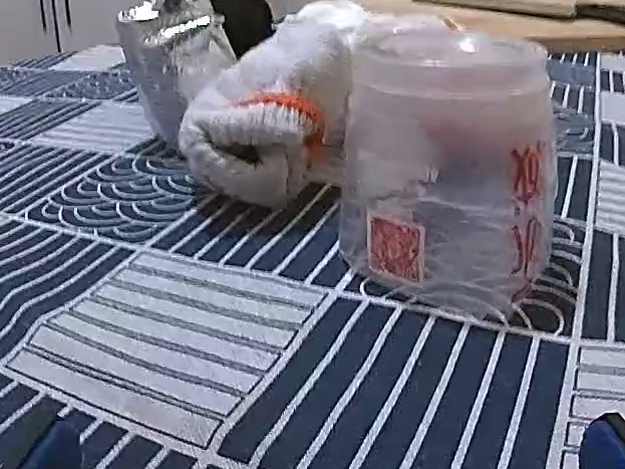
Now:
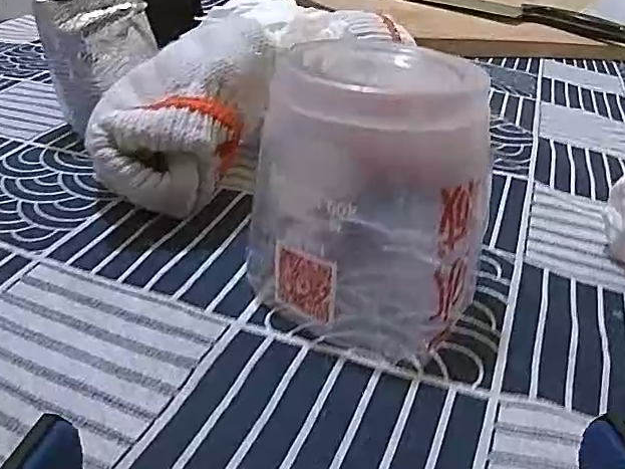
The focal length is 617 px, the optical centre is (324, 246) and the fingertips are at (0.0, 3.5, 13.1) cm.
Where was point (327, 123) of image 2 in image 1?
[404, 97]
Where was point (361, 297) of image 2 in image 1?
[446, 265]
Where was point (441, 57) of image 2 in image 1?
[502, 40]
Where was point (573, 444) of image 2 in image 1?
out of view
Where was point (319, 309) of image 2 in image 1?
[410, 271]
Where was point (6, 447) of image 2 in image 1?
[123, 407]
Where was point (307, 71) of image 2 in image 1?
[382, 55]
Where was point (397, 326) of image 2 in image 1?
[481, 287]
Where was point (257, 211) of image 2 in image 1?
[345, 194]
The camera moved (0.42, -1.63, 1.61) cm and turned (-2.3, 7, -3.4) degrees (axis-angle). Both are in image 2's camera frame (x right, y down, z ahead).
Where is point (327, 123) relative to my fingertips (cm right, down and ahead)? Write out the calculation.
Same point in image 1: (404, 97)
Lens distortion: small
Without the rotation = (404, 97) rotated by (2.3, -7, 3.4) degrees = (338, 75)
Parallax in y = 75 - 123 = -48 px
Pixels from centre = 75 - 246 = -171 px
Depth = (focal length · move down - pixels from centre · move ahead) / parallax = (617 · (-1.63) - (-171) · 1.61) / (-48) = (-1005.71 - (-275.31)) / (-48) = -730.4 / (-48) = 15.2 cm
Right of the camera = (x - centre x) · depth / focal length = (327 - 324) · 15.2 / 617 = 0.1 cm
Down from the camera = (y - centre y) · depth / focal length = (123 - 246) · 15.2 / 617 = -3.0 cm
Offset = (right, down, depth) - fingertips = (0.1, -3.0, 15.2) - (0.0, 3.5, 13.1) = (0.1, -6.5, 2.1) cm
If I closed now, would that point be between the fingertips? no
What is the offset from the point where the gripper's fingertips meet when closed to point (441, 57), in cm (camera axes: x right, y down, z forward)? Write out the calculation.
Same point in image 1: (502, 40)
Lens distortion: too large to triangulate
Estimated depth ≈ 17.3 cm
Right of the camera ≈ 3.4 cm
Down from the camera ≈ -5.5 cm
Offset = (right, down, depth) - fingertips = (3.4, -5.5, 17.3) - (0.0, 3.5, 13.1) = (3.4, -9.0, 4.2) cm
If I closed now, would that point be between the fingertips? no
